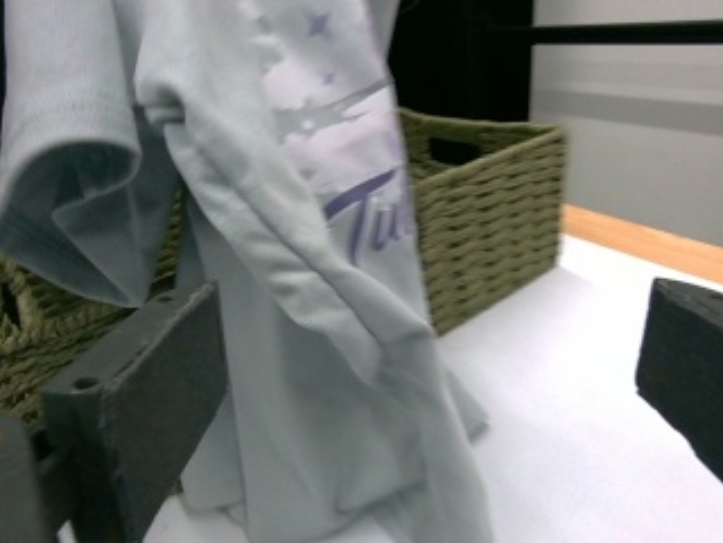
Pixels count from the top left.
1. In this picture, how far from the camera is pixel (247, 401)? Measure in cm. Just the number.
21.5
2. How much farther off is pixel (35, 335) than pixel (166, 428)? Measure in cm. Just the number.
13.6
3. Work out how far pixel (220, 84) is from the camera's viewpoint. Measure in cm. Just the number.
16.9
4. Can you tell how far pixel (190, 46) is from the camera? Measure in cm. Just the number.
16.6
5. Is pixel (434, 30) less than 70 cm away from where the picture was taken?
No.
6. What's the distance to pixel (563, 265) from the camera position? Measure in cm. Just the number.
41.4
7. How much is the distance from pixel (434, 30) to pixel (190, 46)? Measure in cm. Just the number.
134.9
